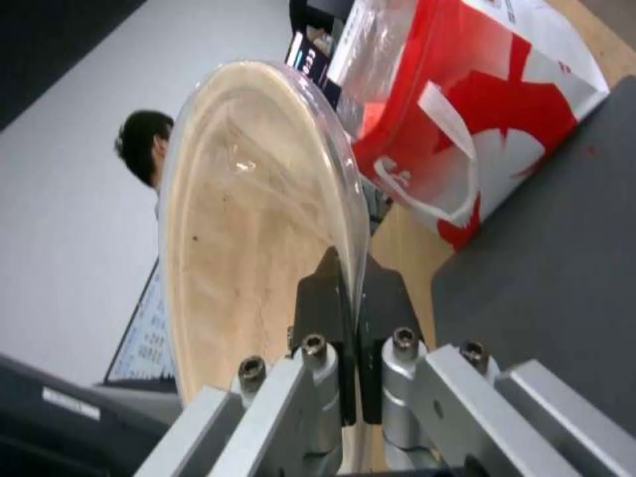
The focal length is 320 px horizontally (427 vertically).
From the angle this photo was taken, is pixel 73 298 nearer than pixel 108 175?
Yes

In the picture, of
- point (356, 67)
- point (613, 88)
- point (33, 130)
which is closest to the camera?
point (613, 88)

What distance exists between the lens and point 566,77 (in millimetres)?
410

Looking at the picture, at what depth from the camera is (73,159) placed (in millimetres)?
3120

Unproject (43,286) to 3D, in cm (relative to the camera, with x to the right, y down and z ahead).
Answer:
(-224.2, 28.1, 260.2)

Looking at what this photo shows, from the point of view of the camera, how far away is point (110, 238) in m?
2.960

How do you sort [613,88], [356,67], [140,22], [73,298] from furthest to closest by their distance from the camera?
[140,22], [73,298], [356,67], [613,88]

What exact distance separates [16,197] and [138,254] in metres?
1.065

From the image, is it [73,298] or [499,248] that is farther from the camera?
[73,298]

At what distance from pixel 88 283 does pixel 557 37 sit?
10.775 feet

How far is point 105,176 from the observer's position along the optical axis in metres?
3.180

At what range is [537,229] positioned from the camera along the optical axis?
46.9cm

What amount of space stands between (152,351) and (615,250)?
2.632m

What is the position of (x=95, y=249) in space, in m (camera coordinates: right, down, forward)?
(-1.999, 0.058, 2.871)

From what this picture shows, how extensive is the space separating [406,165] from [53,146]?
382.2 centimetres

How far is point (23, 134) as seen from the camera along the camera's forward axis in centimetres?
303.2

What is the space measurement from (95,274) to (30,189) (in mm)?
859

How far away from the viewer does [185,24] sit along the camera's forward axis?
4365mm

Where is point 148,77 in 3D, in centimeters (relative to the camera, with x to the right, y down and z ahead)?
(-201.9, -146.7, 381.4)

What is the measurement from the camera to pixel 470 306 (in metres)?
0.549

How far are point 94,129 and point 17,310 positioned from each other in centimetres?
154.0

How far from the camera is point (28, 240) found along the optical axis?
2693 millimetres

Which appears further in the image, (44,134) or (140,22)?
(140,22)
